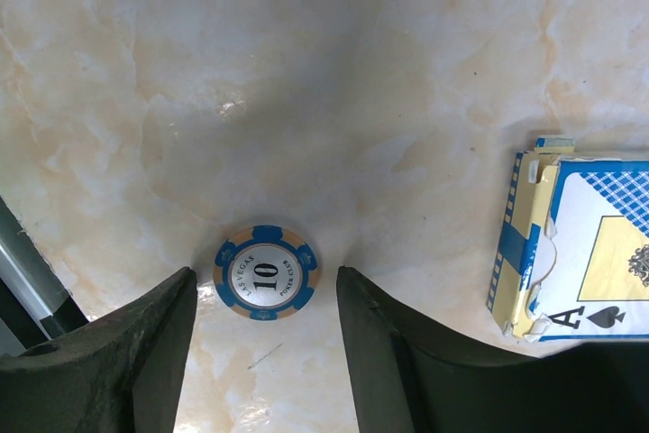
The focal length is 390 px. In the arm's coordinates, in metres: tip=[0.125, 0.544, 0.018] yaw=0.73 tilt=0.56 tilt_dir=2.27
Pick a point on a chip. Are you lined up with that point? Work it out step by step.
Chip: pixel (266, 265)
Spot straight below the gripper: (268, 272)
Gap right in the image ≈ -0.001 m
Gap up in the image ≈ 0.003 m
Image right, in the arm's axes = (cos(yaw), sin(yaw)) = (cos(0.73), sin(0.73)) = (0.745, 0.667)
Image up, in the arm's axes = (-sin(yaw), cos(yaw)) = (-0.667, 0.745)
Move = gap right × image right + gap up × image up = -0.001 × (0.745, 0.667) + 0.003 × (-0.667, 0.745) = (-0.003, 0.002) m
Target = tip + move = (0.125, 0.544) + (-0.003, 0.002) = (0.122, 0.546) m
Length of the move = √((-0.003)² + 0.002²) = 0.004 m
Lined up (within 0.02 m)? 0.004 < 0.02, so yes
